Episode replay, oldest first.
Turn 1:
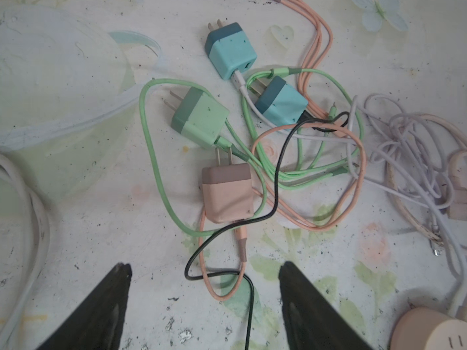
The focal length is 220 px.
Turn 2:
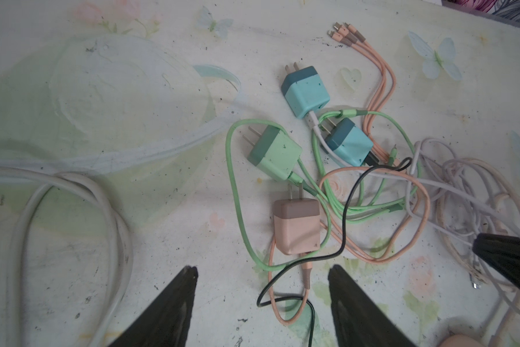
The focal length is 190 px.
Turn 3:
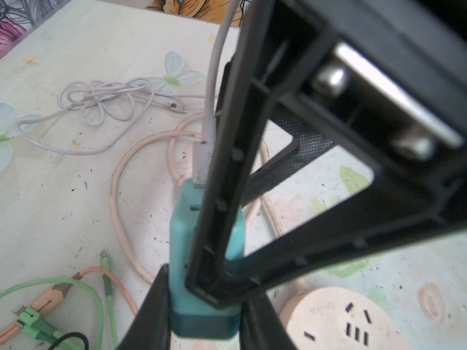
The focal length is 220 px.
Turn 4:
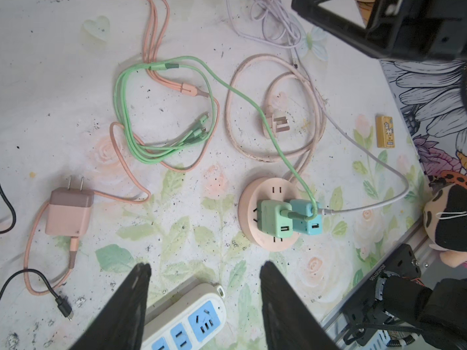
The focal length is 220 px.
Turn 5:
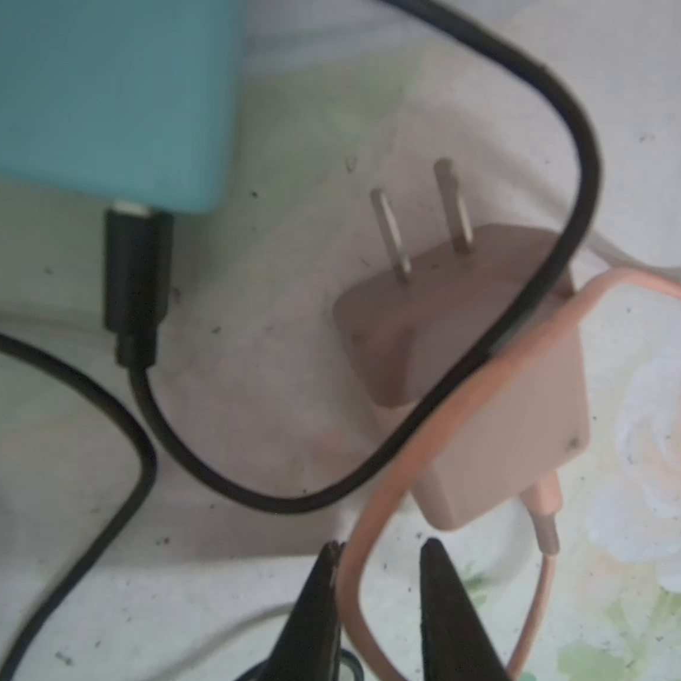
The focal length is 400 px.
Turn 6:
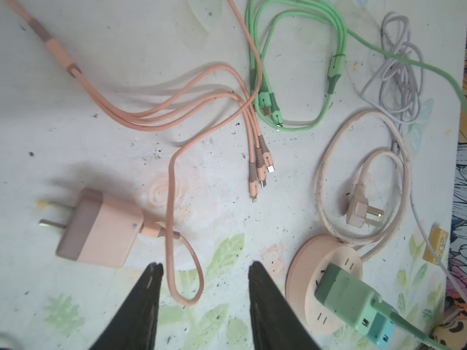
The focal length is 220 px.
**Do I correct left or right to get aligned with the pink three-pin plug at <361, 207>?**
right

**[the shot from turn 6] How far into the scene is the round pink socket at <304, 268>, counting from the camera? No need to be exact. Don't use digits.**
twenty-five centimetres

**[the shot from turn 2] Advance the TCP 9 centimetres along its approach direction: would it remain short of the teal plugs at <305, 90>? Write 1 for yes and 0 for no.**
1

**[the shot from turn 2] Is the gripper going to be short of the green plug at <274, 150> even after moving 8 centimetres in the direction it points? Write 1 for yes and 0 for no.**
1

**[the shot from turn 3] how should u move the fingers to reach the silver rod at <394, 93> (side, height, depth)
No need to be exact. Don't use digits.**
four centimetres to the right; eight centimetres up; two centimetres back

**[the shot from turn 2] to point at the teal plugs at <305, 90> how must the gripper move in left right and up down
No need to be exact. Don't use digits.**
five centimetres to the right; six centimetres up

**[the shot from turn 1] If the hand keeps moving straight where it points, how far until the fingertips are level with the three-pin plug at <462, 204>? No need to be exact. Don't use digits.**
thirteen centimetres

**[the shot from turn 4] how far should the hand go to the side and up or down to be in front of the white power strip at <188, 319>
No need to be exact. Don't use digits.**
two centimetres to the left; twenty-one centimetres down

